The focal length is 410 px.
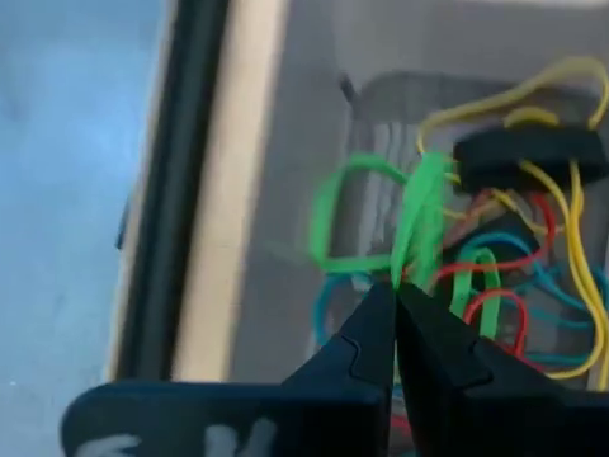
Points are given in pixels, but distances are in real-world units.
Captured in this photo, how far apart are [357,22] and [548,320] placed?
0.539ft

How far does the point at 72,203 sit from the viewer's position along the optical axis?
1085mm

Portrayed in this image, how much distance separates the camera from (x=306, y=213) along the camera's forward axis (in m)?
0.20

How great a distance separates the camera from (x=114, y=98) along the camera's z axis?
3.496 ft

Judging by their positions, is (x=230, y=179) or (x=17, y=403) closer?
(x=230, y=179)

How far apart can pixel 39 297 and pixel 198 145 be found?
107.9 centimetres

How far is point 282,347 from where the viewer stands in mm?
194

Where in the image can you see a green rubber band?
(411, 217)

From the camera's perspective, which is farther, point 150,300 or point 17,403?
point 17,403

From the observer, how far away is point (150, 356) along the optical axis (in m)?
0.20

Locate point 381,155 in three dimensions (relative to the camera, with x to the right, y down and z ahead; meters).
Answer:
(0.036, -0.034, 0.190)

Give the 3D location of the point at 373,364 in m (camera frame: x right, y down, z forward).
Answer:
(0.011, 0.021, 0.063)

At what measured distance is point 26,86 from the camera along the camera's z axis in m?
1.13

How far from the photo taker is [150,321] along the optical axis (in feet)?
0.68

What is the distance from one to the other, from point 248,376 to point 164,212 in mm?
90

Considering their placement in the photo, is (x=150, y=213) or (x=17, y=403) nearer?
(x=150, y=213)

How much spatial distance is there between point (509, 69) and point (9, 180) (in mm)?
1270

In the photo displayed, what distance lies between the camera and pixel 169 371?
0.21m
